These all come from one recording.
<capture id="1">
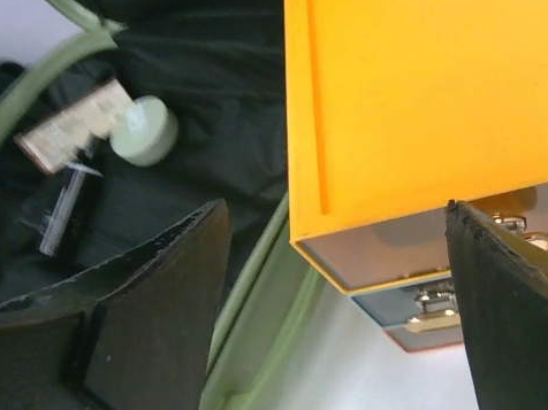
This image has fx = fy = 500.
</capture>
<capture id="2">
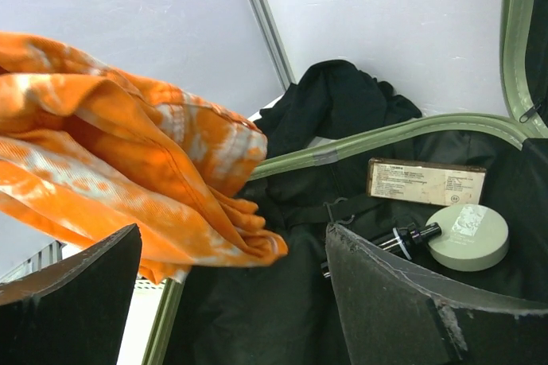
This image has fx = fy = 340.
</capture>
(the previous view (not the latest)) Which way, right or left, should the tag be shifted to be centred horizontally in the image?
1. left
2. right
2. right
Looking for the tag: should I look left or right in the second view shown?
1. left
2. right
2. right
